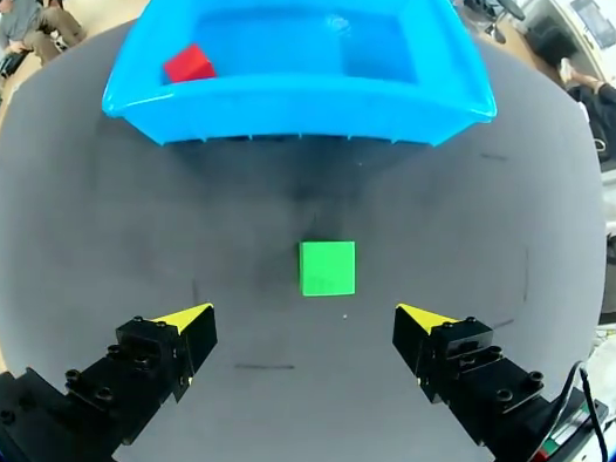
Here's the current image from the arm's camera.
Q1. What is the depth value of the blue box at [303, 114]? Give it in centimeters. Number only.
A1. 13.0

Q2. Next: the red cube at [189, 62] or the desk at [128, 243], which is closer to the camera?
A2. red cube

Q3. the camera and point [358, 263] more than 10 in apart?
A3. Nope.

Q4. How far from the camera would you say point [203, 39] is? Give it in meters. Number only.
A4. 0.157

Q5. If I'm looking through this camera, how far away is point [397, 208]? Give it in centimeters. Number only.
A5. 16.7

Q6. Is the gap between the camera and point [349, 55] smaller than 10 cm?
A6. Nope.

